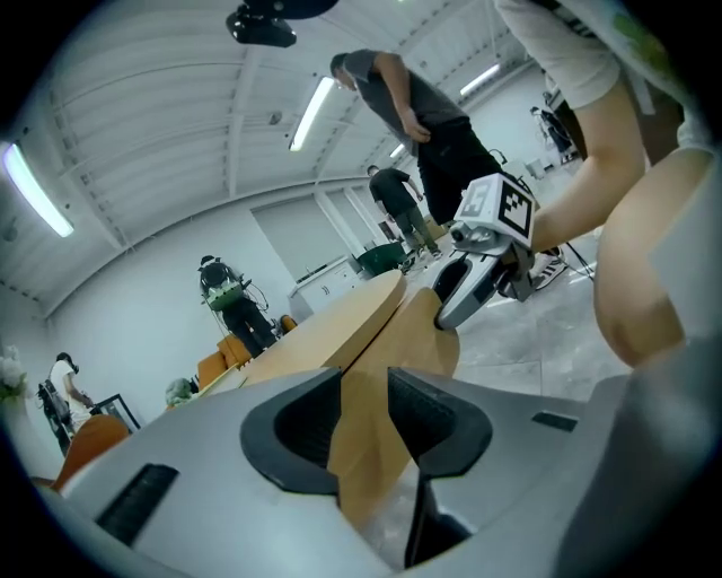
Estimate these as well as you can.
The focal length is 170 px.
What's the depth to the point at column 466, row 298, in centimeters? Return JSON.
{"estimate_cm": 18}

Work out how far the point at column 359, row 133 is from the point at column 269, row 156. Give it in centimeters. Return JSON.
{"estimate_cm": 191}

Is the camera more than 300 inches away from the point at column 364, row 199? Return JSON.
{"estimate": false}

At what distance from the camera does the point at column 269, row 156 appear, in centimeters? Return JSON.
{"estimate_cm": 211}

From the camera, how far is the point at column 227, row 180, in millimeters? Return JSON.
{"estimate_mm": 1897}

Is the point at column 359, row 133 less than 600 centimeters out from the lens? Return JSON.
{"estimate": true}

